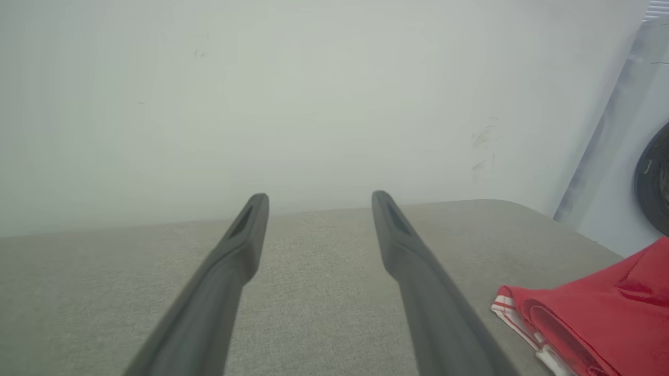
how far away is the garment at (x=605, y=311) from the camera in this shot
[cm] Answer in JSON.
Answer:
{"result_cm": 25.9}
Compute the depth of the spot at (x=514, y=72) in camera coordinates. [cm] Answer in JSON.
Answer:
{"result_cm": 70.6}
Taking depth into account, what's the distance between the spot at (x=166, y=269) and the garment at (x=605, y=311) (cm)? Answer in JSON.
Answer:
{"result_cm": 48.3}
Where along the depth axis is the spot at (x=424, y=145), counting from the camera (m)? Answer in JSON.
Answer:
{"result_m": 0.711}
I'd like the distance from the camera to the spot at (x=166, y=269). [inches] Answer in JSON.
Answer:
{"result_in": 12.2}
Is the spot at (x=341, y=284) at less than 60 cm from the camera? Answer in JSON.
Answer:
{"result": true}
